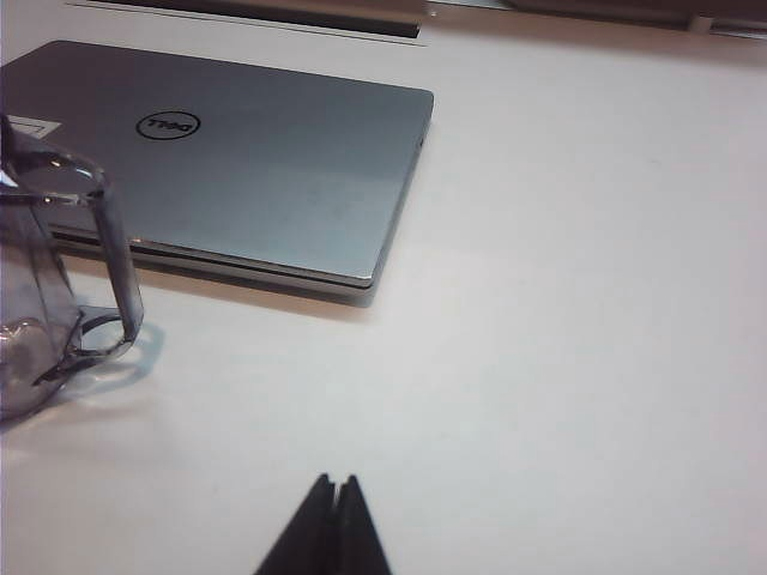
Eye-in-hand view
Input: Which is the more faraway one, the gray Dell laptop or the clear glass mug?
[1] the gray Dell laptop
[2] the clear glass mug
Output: 1
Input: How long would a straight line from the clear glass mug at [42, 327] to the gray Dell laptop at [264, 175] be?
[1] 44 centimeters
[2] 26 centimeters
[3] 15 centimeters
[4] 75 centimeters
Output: 3
